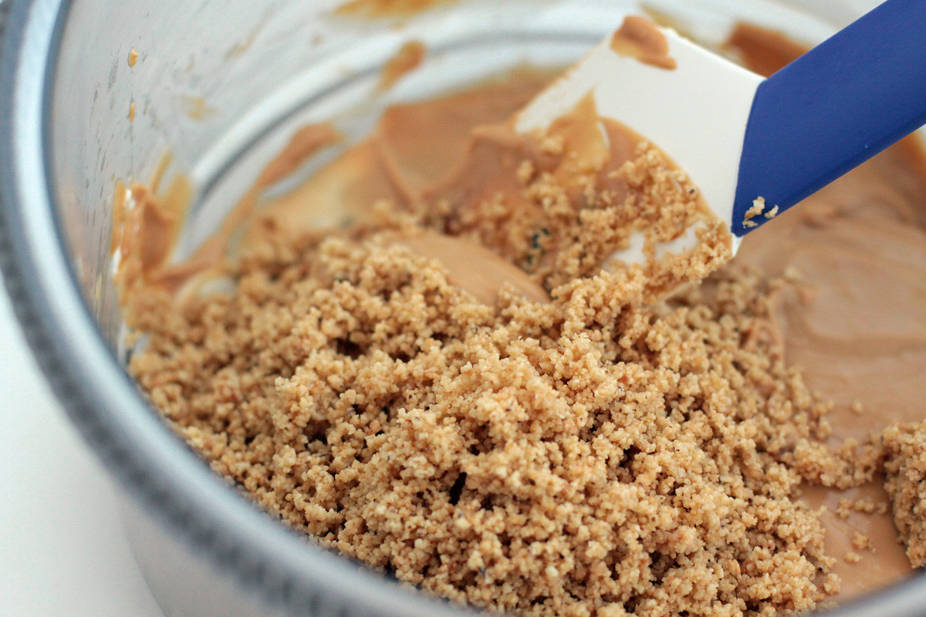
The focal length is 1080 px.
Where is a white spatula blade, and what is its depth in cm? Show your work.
Position in the image: (666, 108)
Endpoints: (564, 75), (744, 134)
Apparent span = sqrt((744 - 564)**2 + (134 - 75)**2) = 189 px
Physical span ~ 5.5 cm
Distance from the camera = focal length * physical span / apparent span = 1080 * 5.5 / 189 = 31.4 cm
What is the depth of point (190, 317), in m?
0.35
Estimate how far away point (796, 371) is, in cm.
31.2
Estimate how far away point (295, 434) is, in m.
0.29
